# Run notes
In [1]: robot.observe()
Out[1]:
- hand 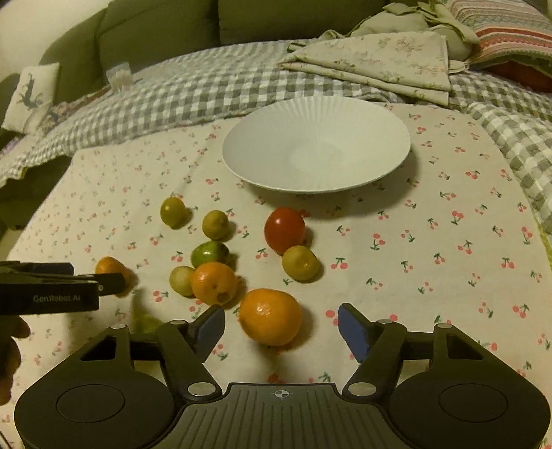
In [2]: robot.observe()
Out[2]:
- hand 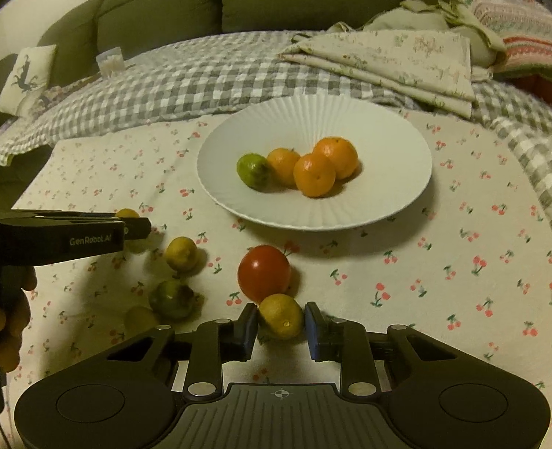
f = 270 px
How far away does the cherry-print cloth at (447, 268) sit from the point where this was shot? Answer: 17.3 cm
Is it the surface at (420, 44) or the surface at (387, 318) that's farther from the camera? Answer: the surface at (420, 44)
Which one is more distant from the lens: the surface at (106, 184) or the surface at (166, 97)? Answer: the surface at (166, 97)
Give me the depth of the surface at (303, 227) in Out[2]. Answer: 16.8 cm
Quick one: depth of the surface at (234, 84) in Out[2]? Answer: 36.6 cm
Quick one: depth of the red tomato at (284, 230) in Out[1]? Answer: 21.9 cm
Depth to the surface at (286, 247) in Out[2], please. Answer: 20.9 cm
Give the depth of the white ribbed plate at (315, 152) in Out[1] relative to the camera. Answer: 32.7 cm
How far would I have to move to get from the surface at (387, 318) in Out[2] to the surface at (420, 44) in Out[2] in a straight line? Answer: 47.4 cm
